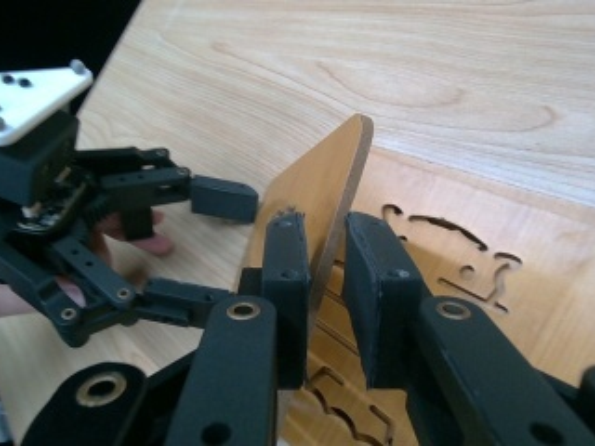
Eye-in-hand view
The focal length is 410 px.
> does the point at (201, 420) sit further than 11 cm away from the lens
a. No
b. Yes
a.
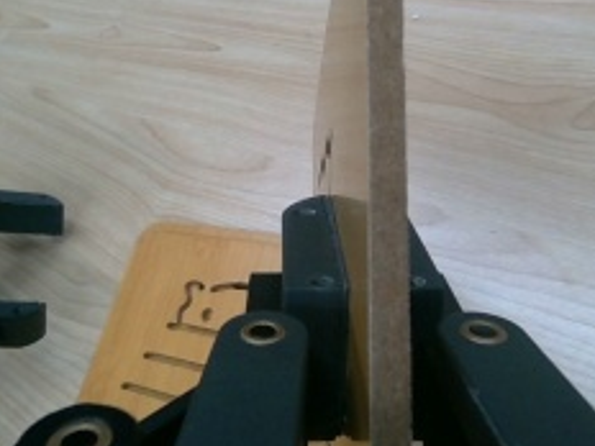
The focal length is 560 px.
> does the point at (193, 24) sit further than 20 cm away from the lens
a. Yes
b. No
a.
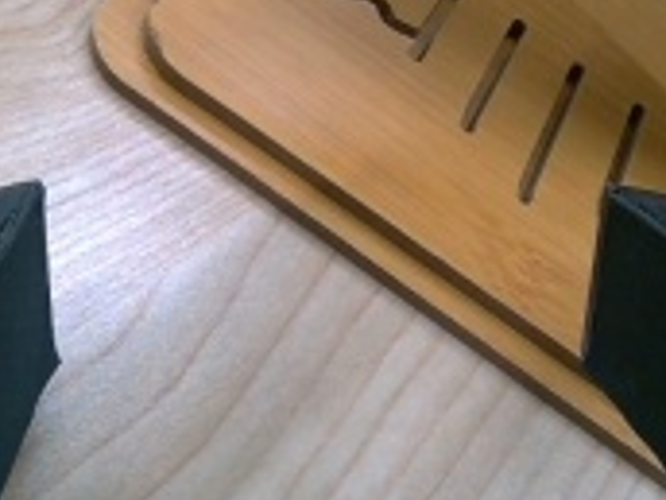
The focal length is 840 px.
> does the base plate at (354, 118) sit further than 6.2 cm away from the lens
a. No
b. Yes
b.
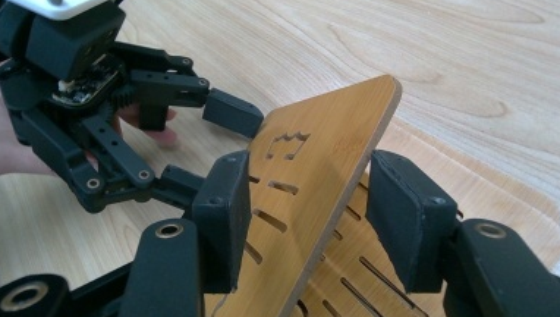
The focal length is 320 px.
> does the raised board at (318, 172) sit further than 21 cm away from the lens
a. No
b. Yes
a.
